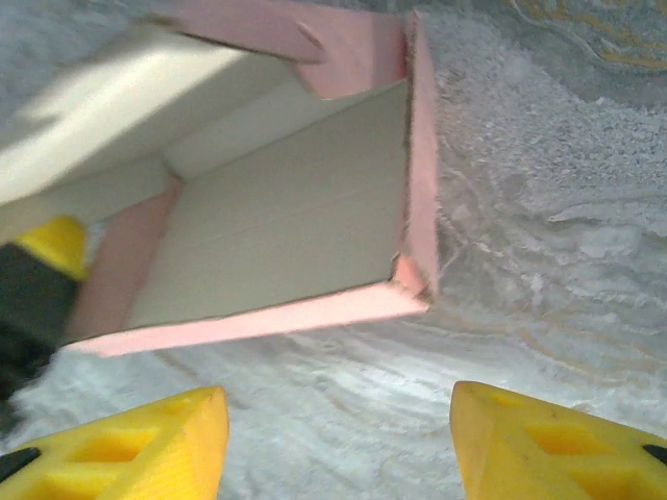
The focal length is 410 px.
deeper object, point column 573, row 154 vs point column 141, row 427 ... Point column 573, row 154.
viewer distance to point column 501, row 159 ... 20.4 cm.
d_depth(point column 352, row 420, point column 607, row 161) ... 9.2 cm.
